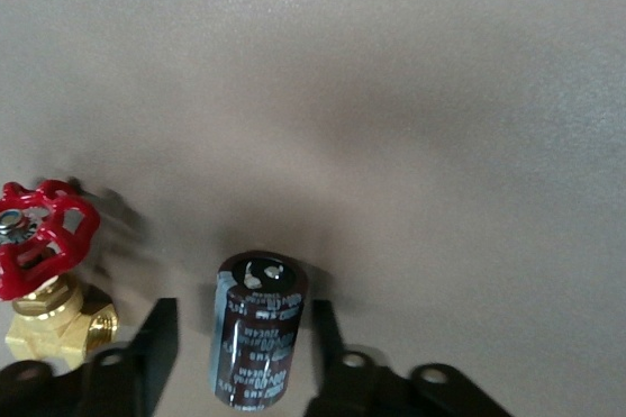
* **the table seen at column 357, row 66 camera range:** 13.1cm.
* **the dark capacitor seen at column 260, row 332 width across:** 2.7cm.
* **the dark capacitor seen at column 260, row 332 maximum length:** 5.4cm.
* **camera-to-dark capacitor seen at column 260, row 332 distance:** 13.6cm.
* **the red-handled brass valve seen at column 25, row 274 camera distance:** 13.0cm.
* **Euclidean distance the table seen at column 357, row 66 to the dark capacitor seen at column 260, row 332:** 8.7cm.
